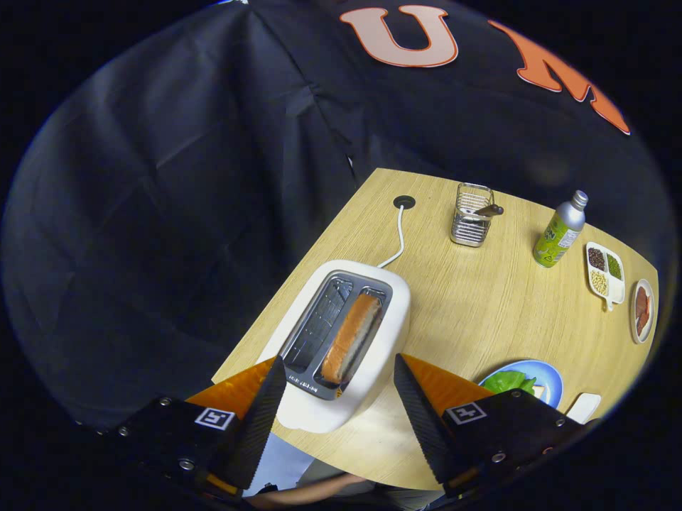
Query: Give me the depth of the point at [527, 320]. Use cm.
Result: 29.7 cm
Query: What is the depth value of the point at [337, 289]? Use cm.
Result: 26.3 cm
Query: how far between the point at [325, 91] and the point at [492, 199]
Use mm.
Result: 705 mm
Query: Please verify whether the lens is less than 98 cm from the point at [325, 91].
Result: Yes
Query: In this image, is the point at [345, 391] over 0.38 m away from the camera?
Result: No
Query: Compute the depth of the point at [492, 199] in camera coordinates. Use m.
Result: 0.383 m
